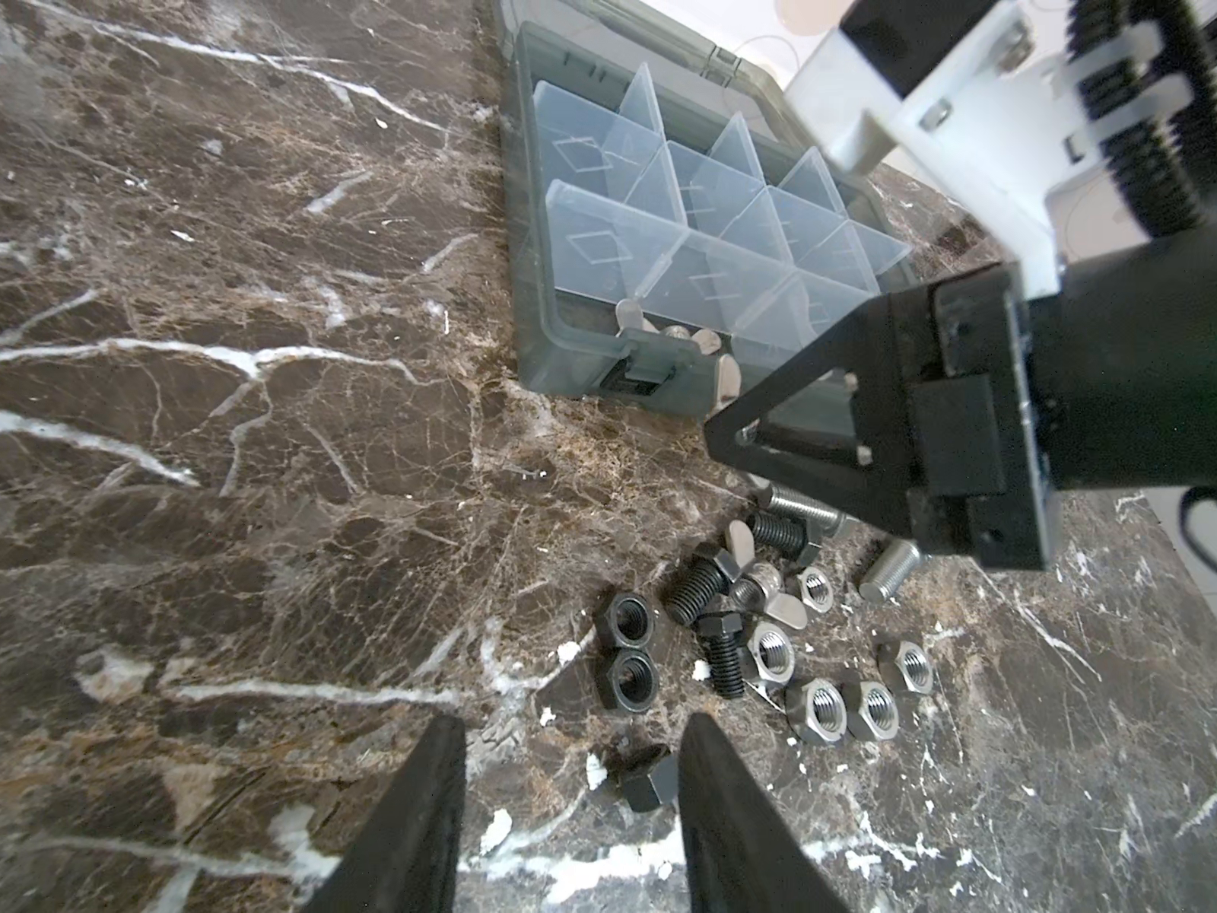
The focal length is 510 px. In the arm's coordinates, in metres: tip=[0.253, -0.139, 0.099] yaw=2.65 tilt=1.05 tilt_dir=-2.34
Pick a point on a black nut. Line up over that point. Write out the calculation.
Black nut: pixel (643, 782)
Going straight down, the gripper lands at: (448, 753)
Gap right in the picture ~ 0.063 m
Gap up in the picture ~ -0.008 m
Picture right, in the arm's axes = (cos(yaw), sin(yaw)) = (cos(2.65), sin(2.65)) = (-0.882, 0.472)
Picture up, in the arm's axes = (-sin(yaw), cos(yaw)) = (-0.472, -0.882)
Move = gap right * picture right + gap up * picture up = 0.063 * (-0.882, 0.472) + (-0.008) * (-0.472, -0.882) = (-0.052, 0.037) m
New position = tip + move = (0.253, -0.139) + (-0.052, 0.037) = (0.201, -0.102) m
Length of the move = sqrt((-0.052)**2 + 0.037**2) = 0.064 m
Lined up before the move (within 0.02 m)? 0.064 >= 0.02, so no
